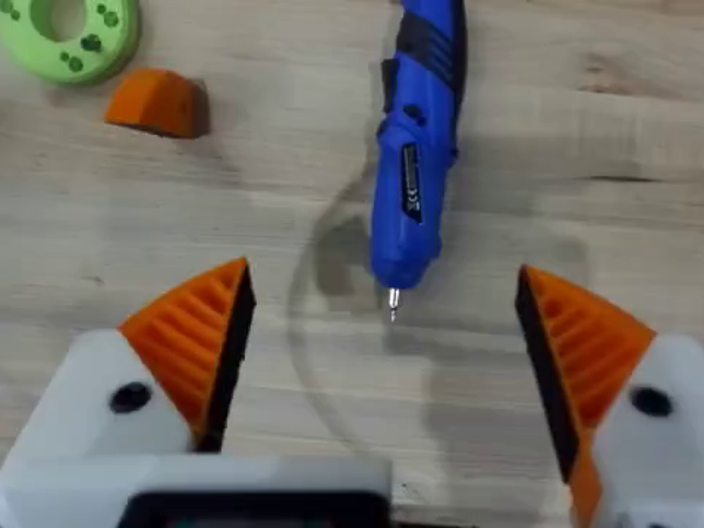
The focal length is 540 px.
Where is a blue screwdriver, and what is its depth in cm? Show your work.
Location: (424, 71)
Edges: (380, 157), (455, 162)
Size in the image = sqrt((455 - 380)**2 + (162 - 157)**2) = 75 px
Real size ~ 4.9 cm
Depth = focal length * real size / size in the image = 540 * 4.9 / 75 = 35.3 cm
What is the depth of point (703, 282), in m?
0.392
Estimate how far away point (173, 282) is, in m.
0.392
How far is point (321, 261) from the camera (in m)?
0.390
